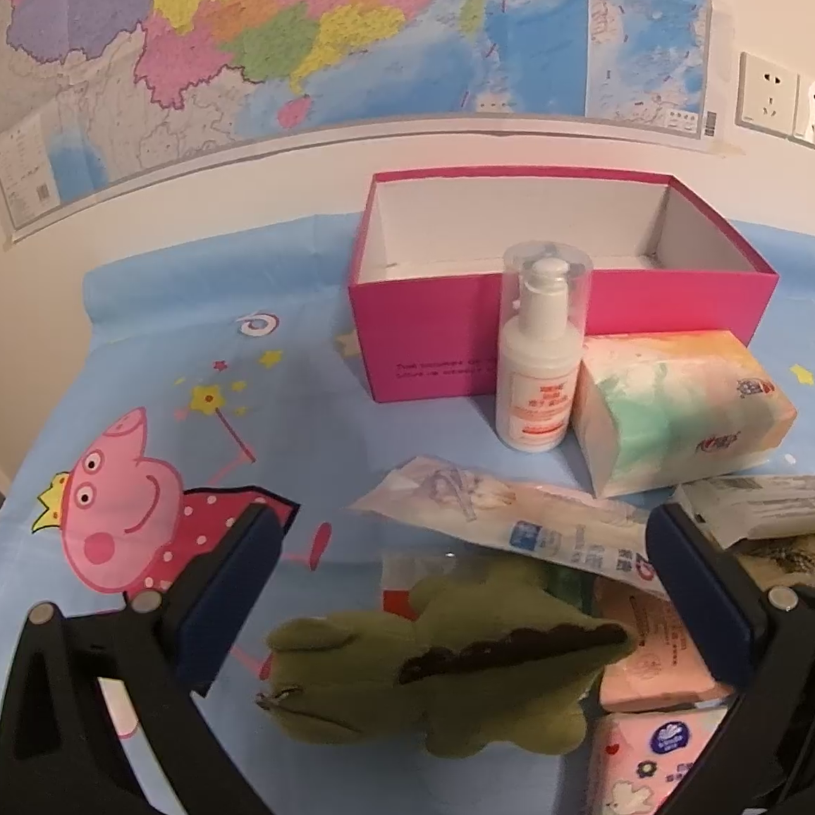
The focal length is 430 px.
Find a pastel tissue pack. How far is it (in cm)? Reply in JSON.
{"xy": [684, 413], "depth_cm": 19.7}
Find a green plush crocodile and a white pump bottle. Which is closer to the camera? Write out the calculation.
Green plush crocodile: pixel (451, 677), depth ≈ 11.3 cm
White pump bottle: pixel (543, 367), depth ≈ 21.1 cm
Depths: 11.3 < 21.1
Answer: green plush crocodile
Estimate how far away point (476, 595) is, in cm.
14.1
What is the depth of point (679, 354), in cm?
22.8
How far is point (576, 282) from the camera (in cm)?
19.0
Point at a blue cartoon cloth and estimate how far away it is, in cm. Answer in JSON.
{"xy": [148, 395], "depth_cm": 28.9}
